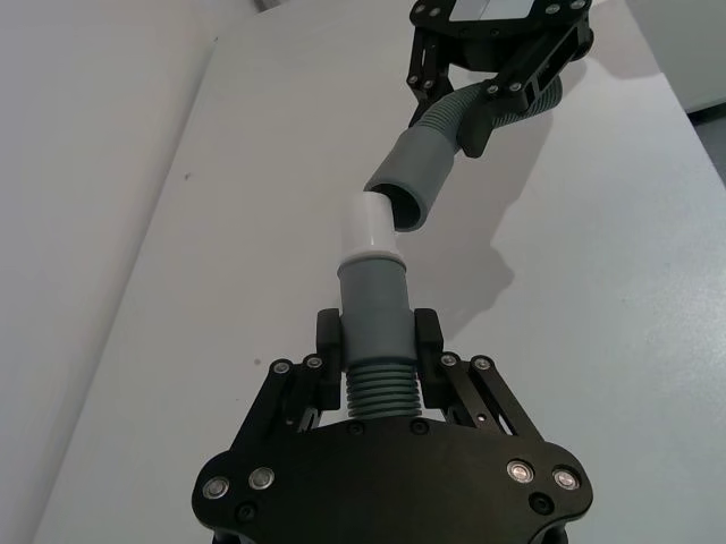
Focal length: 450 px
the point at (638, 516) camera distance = 20.5 centimeters
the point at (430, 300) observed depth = 30.9 centimeters
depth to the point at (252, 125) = 53.7 centimeters
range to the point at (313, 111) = 52.1 centimeters
